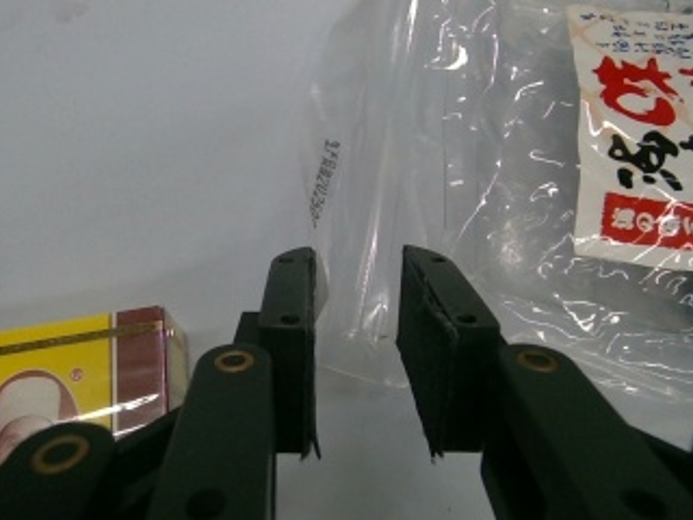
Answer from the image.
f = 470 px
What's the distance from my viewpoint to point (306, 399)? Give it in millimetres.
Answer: 77
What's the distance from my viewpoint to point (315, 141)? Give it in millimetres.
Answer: 157
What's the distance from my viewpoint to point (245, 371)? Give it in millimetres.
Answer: 67
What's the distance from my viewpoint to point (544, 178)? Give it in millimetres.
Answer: 149
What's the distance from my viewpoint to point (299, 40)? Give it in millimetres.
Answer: 176
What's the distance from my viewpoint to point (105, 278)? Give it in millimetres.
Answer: 130
